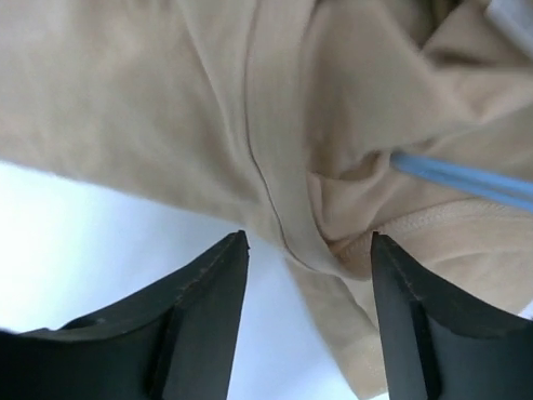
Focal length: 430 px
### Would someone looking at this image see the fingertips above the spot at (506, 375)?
Yes.

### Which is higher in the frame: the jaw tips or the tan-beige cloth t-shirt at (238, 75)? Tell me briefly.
The tan-beige cloth t-shirt at (238, 75) is higher in the frame.

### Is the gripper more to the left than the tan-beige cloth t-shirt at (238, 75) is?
no

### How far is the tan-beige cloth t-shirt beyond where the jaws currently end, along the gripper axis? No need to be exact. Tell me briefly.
Roughly 3 centimetres.

